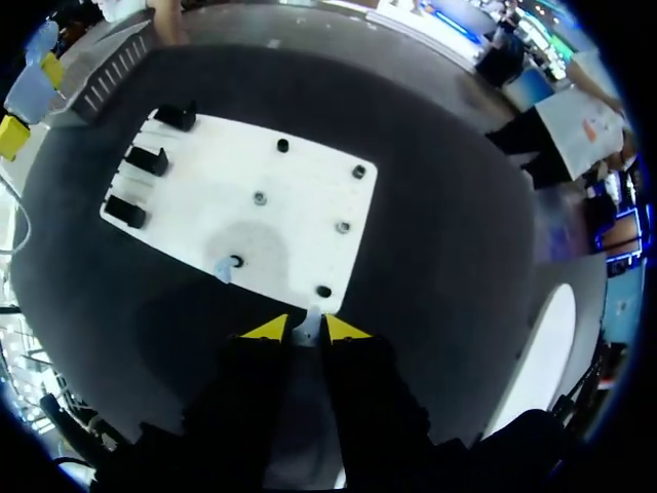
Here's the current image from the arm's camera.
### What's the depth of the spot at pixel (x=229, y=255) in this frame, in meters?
The camera is 0.182 meters from the spot at pixel (x=229, y=255).

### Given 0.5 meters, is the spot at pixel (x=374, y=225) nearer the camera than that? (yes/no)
yes

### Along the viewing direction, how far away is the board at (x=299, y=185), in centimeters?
I'd say 19.9 centimeters.

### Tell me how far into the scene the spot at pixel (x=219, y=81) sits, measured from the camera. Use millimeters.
Approximately 214 millimeters.

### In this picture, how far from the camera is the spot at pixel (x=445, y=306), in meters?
Approximately 0.203 meters.

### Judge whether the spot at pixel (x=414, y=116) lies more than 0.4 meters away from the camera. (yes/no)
no

